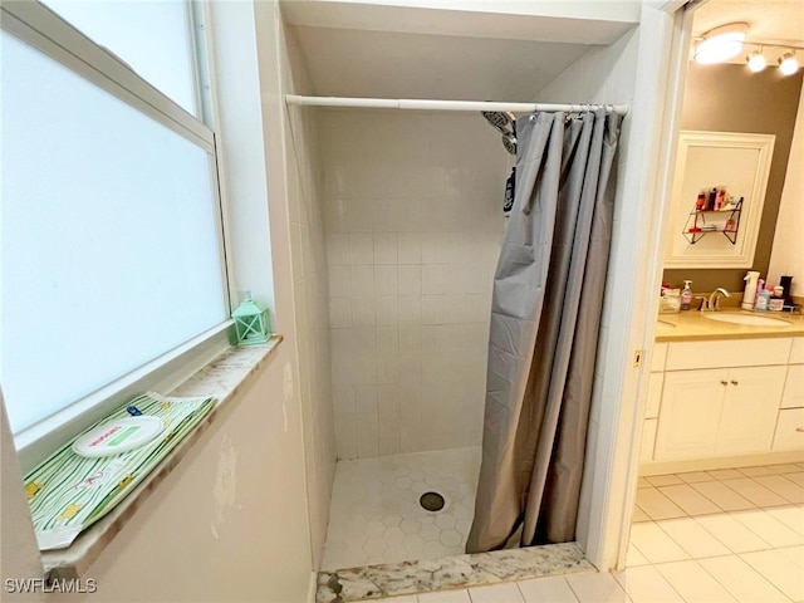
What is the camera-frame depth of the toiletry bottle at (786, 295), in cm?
213.5
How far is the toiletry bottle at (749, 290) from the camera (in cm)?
216.2
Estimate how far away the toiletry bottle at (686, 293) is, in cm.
214.3
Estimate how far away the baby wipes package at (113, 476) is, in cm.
37.7
